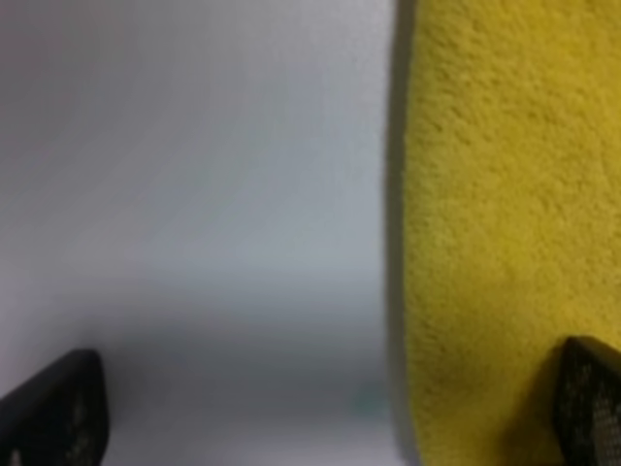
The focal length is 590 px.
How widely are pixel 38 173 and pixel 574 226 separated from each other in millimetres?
103

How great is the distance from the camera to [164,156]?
0.110 m

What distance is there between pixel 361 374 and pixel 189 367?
0.036m

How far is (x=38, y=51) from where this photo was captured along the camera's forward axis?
102 millimetres

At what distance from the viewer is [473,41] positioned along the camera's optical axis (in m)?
0.108

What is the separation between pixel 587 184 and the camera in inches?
4.59

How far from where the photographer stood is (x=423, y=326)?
12.2 cm

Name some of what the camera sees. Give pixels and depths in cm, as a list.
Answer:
- towel (505, 194): 11.6 cm

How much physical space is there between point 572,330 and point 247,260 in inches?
2.68

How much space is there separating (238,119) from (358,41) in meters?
0.026

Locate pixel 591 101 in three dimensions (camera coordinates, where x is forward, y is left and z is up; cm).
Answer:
(11.3, -5.3, 2.5)

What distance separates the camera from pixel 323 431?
5.10 inches

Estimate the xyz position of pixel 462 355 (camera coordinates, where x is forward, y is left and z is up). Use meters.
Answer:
(0.124, -0.031, -0.025)

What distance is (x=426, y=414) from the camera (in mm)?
128

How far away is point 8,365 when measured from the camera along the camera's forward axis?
0.118 m
